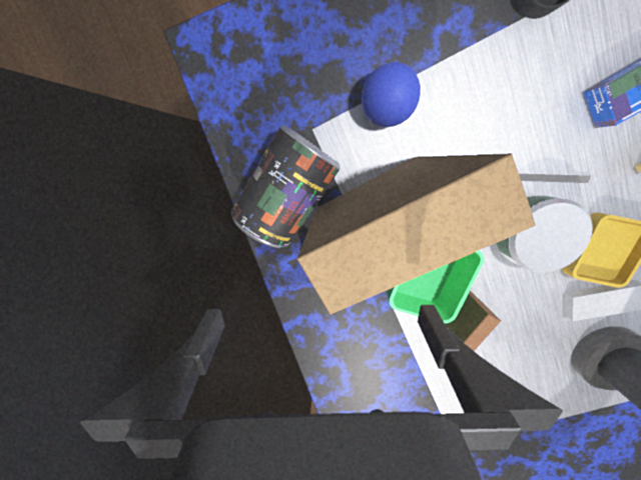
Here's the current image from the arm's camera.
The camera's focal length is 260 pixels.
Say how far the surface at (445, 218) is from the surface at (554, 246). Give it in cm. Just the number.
23.7
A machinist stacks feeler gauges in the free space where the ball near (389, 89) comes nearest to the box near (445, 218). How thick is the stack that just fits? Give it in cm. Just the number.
3.9
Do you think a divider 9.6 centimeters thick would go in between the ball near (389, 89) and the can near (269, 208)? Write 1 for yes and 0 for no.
0
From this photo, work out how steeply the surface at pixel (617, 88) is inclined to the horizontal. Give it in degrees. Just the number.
0
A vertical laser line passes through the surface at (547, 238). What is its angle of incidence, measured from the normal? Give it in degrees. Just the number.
0
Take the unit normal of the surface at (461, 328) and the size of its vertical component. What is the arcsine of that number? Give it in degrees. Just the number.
0
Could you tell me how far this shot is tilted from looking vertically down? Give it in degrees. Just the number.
17
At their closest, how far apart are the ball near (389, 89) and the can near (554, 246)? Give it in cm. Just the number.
16.2
